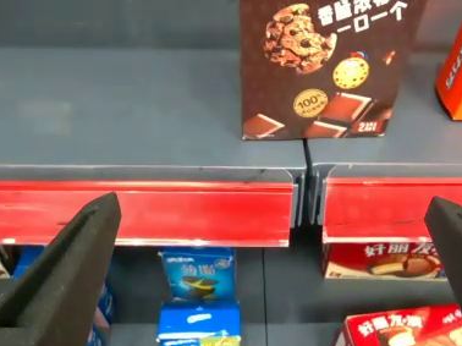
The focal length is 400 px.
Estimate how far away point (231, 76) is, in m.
0.29
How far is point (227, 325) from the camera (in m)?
0.45
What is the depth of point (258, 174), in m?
0.23
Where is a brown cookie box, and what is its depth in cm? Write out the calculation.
Position in the image: (324, 48)
Edges: (241, 69), (401, 69)
Apparent span = 401 − 241 = 160 px
Physical span ≈ 8.3 cm
Depth = focal length × physical span / apparent span = 400 × 8.3 / 160 = 20.8 cm
